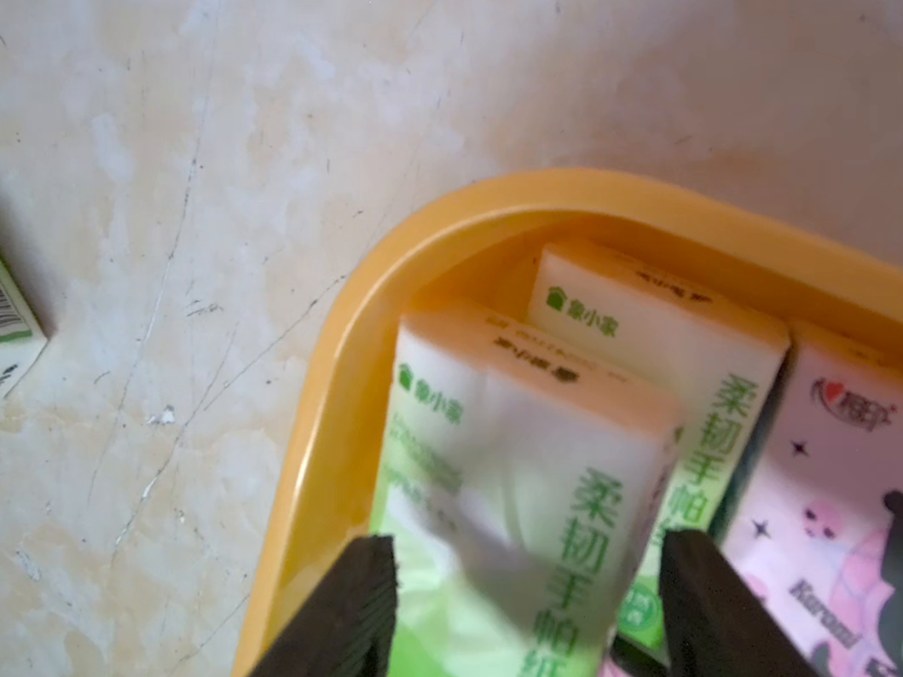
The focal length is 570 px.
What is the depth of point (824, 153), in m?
0.13
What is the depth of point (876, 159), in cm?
12.6
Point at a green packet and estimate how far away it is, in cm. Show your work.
Pixel: (494, 505)
Edge pixels: (368, 518), (620, 594)
Span in pixels = √((620 − 368)² + (594 − 518)²) = 263 px
Physical span ≈ 4.7 cm
Distance = focal length × physical span / span in pixels = 570 × 4.7 / 263 = 10.2 cm
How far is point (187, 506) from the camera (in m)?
0.21
